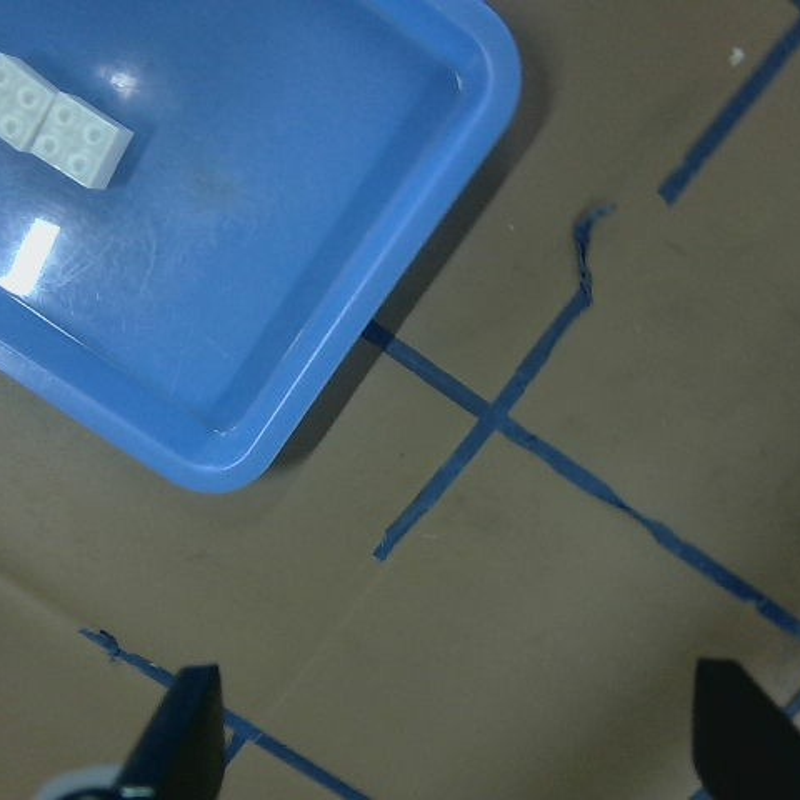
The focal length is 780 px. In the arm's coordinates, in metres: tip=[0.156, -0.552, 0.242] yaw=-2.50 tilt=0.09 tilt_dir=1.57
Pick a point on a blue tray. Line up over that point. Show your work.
Blue tray: pixel (184, 304)
Where the gripper would land: (445, 425)
Gap right in the image ≈ -0.133 m
Gap up in the image ≈ 0.066 m
Image right, in the arm's axes = (cos(yaw), sin(yaw)) = (cos(-2.50), sin(-2.50)) = (-0.801, -0.598)
Image up, in the arm's axes = (-sin(yaw), cos(yaw)) = (0.598, -0.801)
Move = gap right × image right + gap up × image up = -0.133 × (-0.801, -0.598) + 0.066 × (0.598, -0.801) = (0.146, 0.027) m
Goal = tip + move = (0.156, -0.552) + (0.146, 0.027) = (0.302, -0.525) m
Length of the move = √(0.146² + 0.027²) = 0.148 m
Already lined up (within 0.02 m)? 0.148 ≥ 0.02, so no
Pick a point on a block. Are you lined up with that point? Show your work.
Block: pixel (10, 100)
Where the gripper would land: (445, 425)
Gap right in the image ≈ -0.199 m
Gap up in the image ≈ 0.163 m
Image right, in the arm's axes = (cos(yaw), sin(yaw)) = (cos(-2.50), sin(-2.50)) = (-0.801, -0.598)
Image up, in the arm's axes = (-sin(yaw), cos(yaw)) = (0.598, -0.801)
Move = gap right × image right + gap up × image up = -0.199 × (-0.801, -0.598) + 0.163 × (0.598, -0.801) = (0.257, -0.012) m
Goal = tip + move = (0.156, -0.552) + (0.257, -0.012) = (0.413, -0.564) m
Length of the move = √(0.257² + (-0.012)²) = 0.257 m
Lined up (within 0.02 m)? 0.257 ≥ 0.02, so no
